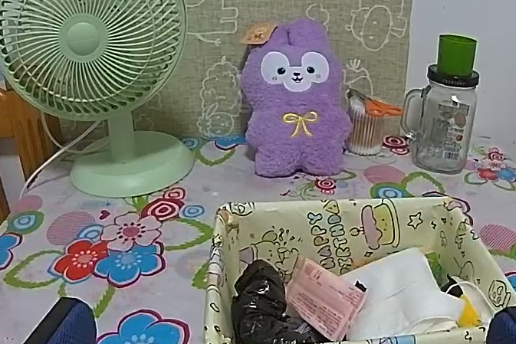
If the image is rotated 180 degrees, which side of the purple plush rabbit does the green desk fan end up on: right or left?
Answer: right
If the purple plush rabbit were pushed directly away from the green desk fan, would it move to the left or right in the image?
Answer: right
